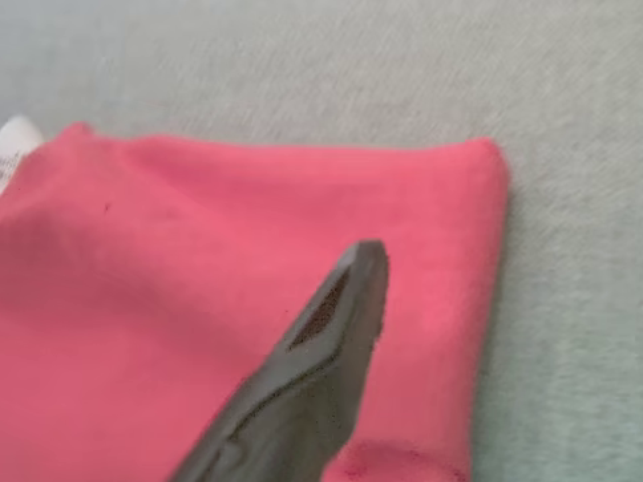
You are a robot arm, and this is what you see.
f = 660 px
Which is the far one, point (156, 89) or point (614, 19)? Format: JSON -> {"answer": "point (156, 89)"}
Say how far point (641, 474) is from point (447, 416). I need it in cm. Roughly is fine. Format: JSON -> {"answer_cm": 5}
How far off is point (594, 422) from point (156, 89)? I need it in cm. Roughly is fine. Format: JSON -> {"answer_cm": 24}
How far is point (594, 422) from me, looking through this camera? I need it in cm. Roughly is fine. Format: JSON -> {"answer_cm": 15}
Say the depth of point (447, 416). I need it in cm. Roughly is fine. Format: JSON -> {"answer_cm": 15}
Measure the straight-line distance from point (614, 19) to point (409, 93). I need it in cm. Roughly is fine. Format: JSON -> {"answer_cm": 8}
